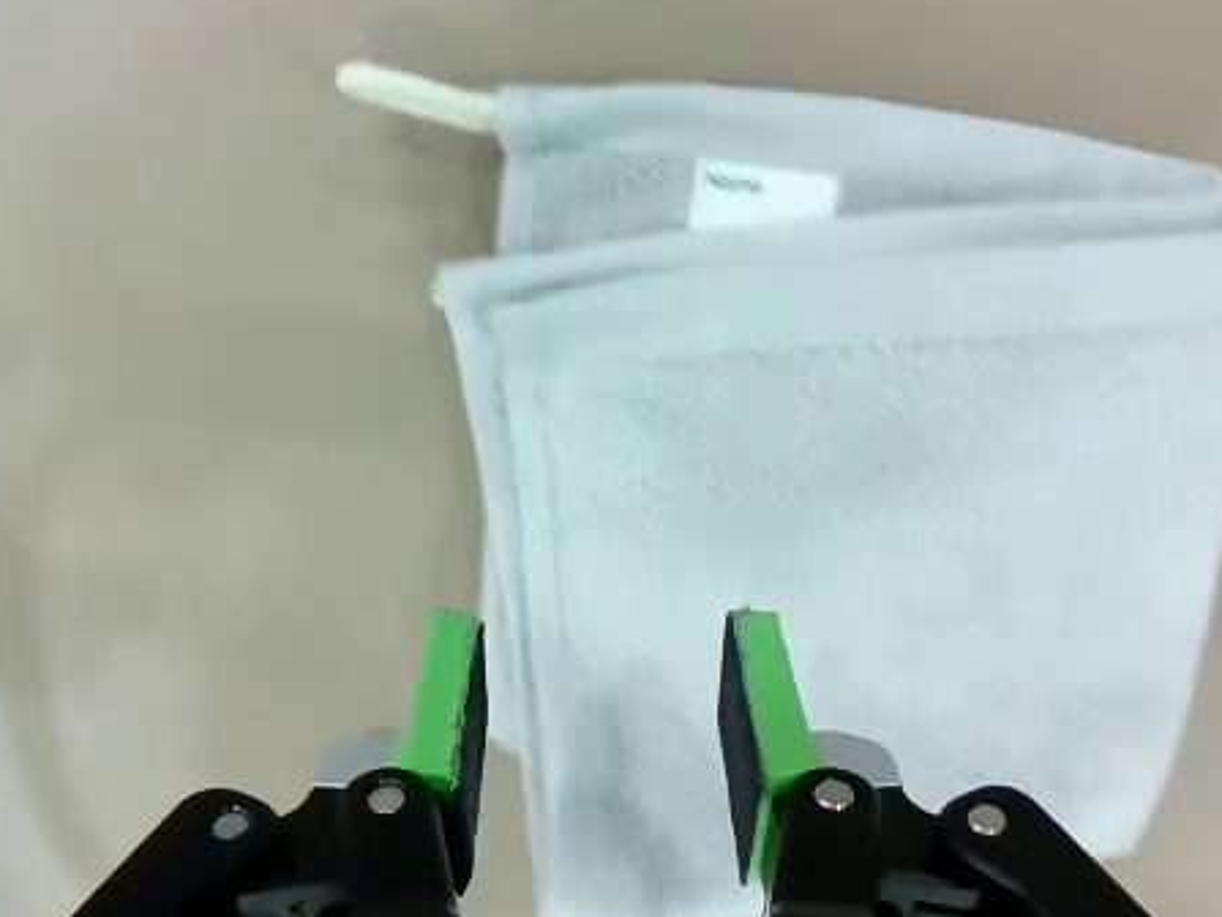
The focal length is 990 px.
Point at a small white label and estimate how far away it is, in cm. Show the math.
Pixel: (765, 195)
Opposite edges: (694, 195), (841, 195)
Size in pixels = 841 − 694 = 147 px
Real size ≈ 3.2 cm
Depth = focal length × real size / size in pixels = 990 × 3.2 / 147 = 21.6 cm
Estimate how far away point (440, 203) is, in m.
0.225
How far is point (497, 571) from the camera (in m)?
0.238
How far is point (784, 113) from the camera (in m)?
0.205
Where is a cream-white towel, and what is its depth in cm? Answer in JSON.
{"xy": [863, 457], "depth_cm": 21.5}
